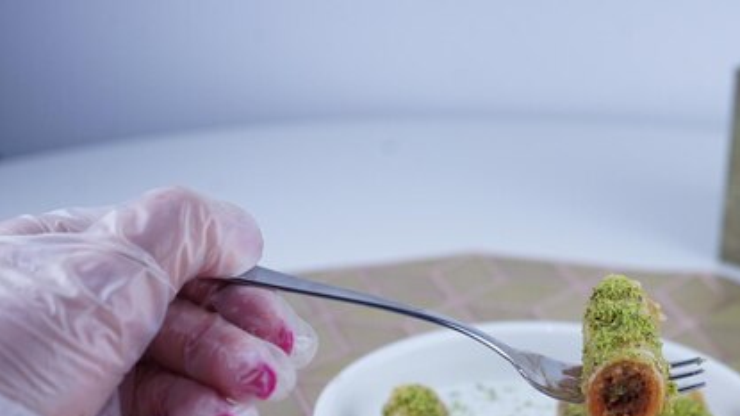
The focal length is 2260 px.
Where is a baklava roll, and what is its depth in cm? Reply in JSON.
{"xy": [623, 356], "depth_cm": 64.4}
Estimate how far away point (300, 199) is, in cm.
95.6
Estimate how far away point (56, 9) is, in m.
0.999
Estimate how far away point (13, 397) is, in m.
0.581
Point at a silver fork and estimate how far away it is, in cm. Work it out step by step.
Location: (521, 359)
Edges: (232, 277), (703, 384)
Apparent span = √((703 − 232)² + (384 − 277)²) = 483 px
Physical span ≈ 14.4 cm
Depth = focal length × physical span ÷ apparent span = 2260 × 14.4 ÷ 483 = 67.4 cm
